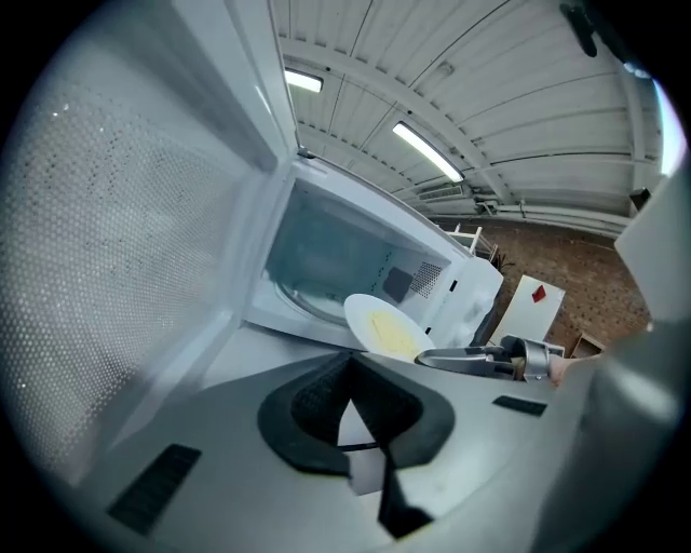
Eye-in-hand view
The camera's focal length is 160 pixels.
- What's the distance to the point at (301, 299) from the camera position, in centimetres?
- 27.9 centimetres.
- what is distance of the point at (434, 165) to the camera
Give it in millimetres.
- 2328 millimetres.
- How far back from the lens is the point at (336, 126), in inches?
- 92.9 inches.
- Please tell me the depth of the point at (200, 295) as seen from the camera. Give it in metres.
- 0.102 metres.
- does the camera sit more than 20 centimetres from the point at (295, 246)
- Yes.
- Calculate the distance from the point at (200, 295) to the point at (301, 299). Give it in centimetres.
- 18.3 centimetres.
